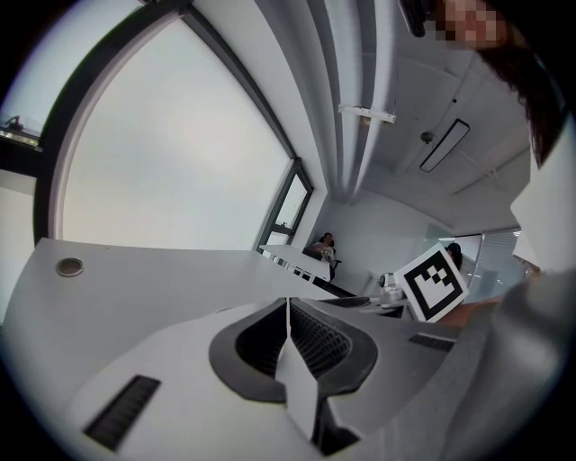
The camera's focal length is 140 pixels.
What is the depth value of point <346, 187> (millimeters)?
About 2054 mm
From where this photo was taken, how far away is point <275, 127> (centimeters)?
About 94.2 cm
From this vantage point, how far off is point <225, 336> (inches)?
About 2.3 in
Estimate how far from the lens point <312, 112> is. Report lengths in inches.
About 31.7 in
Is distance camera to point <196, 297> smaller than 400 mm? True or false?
True
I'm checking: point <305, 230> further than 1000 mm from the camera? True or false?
True
